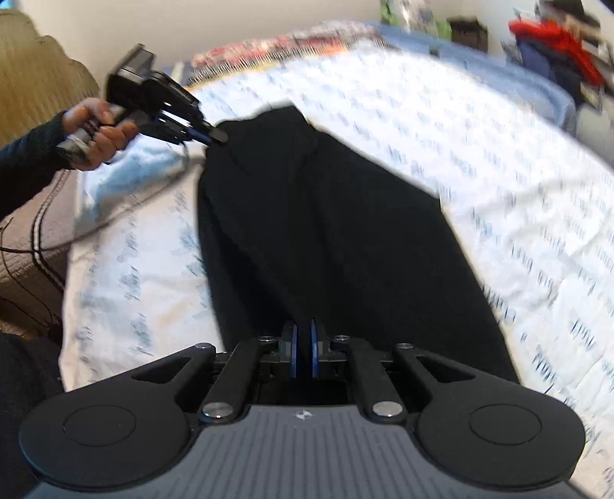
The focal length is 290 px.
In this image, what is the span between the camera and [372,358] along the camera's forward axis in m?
0.078

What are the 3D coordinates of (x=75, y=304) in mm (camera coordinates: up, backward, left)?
(-58, -240, 254)

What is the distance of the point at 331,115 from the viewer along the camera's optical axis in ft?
1.455

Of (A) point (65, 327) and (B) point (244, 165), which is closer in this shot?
(A) point (65, 327)

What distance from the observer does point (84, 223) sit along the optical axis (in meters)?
0.336

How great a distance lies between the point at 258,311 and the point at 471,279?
0.584 feet

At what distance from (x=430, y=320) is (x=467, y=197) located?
0.606ft

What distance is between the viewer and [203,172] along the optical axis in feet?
1.169

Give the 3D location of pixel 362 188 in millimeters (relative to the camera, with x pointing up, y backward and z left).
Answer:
(64, -298, -58)

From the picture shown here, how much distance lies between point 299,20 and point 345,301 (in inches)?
93.37

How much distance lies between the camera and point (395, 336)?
0.555ft

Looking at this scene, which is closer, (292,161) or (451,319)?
(451,319)

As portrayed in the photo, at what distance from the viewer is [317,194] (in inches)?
10.81

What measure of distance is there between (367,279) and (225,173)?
23.2 centimetres

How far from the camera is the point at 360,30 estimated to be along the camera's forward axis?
1.076 meters

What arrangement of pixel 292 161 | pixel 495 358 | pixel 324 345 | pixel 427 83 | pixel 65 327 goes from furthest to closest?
pixel 427 83 → pixel 292 161 → pixel 65 327 → pixel 495 358 → pixel 324 345

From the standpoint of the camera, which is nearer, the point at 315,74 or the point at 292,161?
the point at 292,161

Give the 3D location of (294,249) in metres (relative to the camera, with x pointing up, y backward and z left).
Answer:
(0.000, -0.230, 0.010)

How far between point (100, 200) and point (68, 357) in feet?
0.863

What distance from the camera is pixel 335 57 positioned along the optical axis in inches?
28.52

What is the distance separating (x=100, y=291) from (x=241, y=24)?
2193 millimetres

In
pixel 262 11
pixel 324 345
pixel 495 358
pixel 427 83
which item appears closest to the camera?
pixel 324 345

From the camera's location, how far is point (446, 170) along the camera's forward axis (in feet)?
1.067
